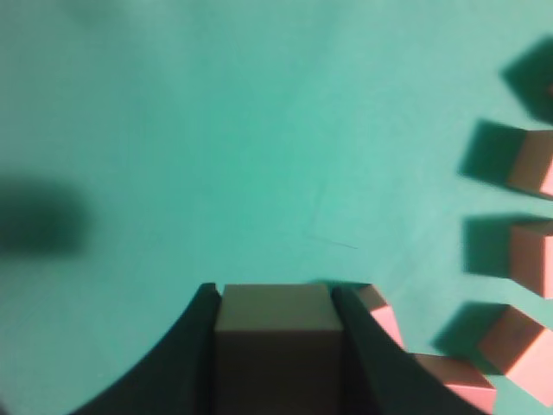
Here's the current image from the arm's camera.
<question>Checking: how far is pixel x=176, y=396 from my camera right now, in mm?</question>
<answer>I'd say 69 millimetres.</answer>
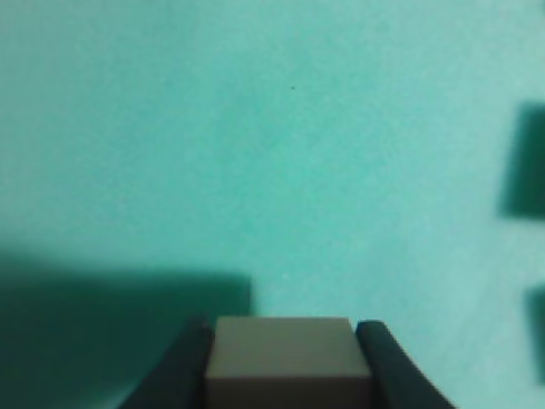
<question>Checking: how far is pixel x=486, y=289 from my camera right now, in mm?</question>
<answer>I'd say 151 millimetres.</answer>
